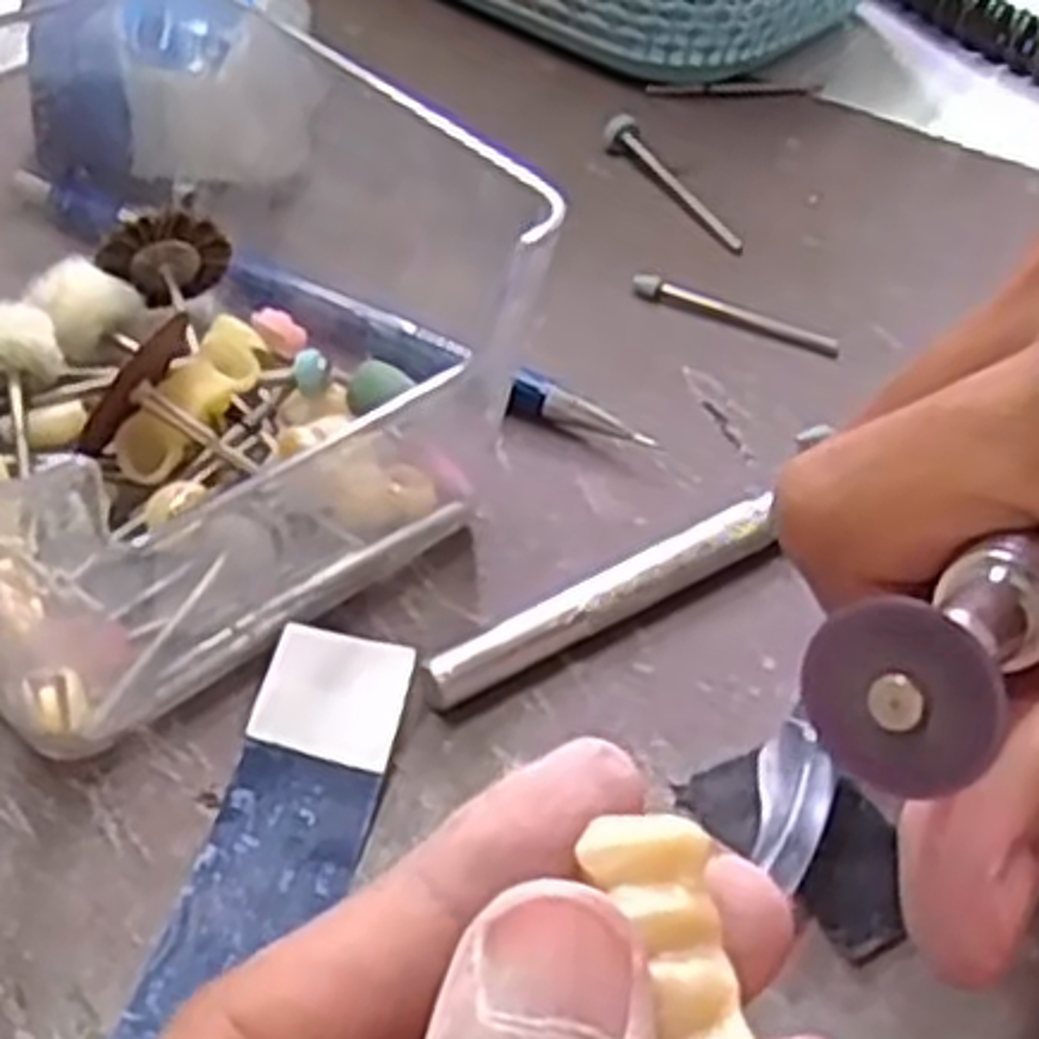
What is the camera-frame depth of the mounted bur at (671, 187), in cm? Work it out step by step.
Edge pixels: (609, 119), (731, 256)
Actual size across the view ≈ 4.0 cm
Size in the image = √((731 − 609)² + (256 − 119)²) = 183 px
Focal length ≈ 1490 px
Depth = focal length × actual size / size in the image = 1490 × 4.0 / 183 = 32.6 cm
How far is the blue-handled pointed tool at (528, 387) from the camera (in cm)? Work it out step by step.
Edge pixels: (19, 189), (651, 448)
Actual size across the view ≈ 13.0 cm
Size in the image = √((651 − 19)² + (448 − 189)²) = 683 px
Depth = focal length × actual size / size in the image = 1490 × 13.0 / 683 = 28.4 cm
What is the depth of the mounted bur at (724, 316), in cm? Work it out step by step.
Edge pixels: (633, 283), (839, 349)
Actual size across the view ≈ 4.3 cm
Size in the image = √((839 − 633)² + (349 − 283)²) = 216 px
Depth = focal length × actual size / size in the image = 1490 × 4.3 / 216 = 29.7 cm
